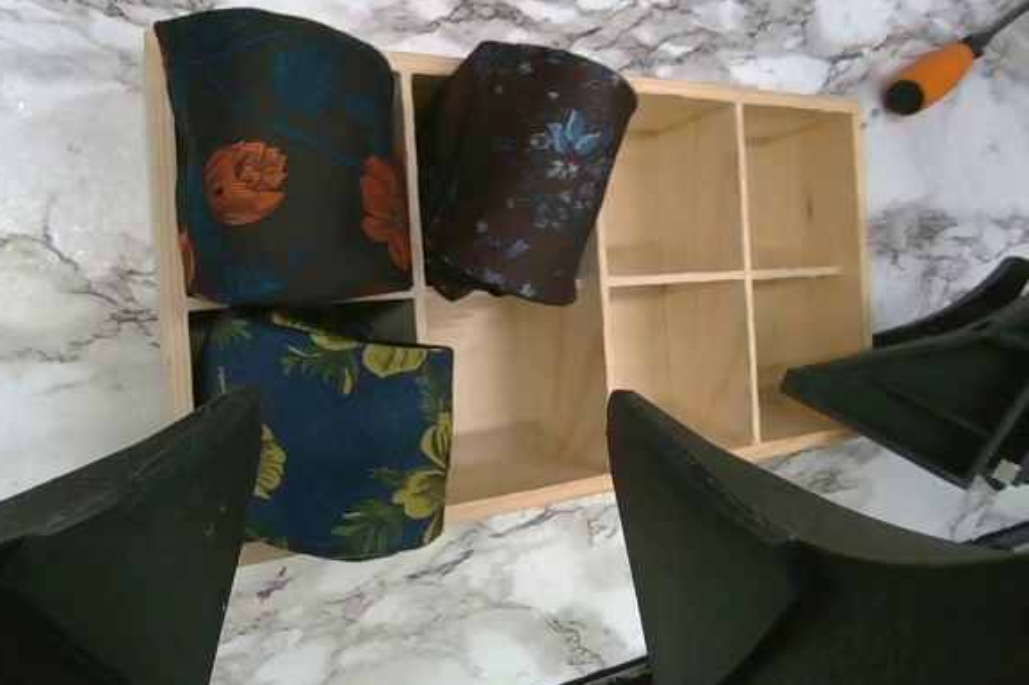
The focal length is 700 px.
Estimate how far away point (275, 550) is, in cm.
20.3
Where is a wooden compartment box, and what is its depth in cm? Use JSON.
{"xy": [721, 280], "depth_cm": 30.3}
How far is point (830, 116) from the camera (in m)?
0.32
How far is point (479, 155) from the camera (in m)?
0.21
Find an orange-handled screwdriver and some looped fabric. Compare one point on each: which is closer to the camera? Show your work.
Orange-handled screwdriver: at (931, 77), depth ≈ 39.9 cm
Looped fabric: at (291, 201), depth ≈ 17.5 cm
Depths: 17.5 < 39.9
Answer: looped fabric
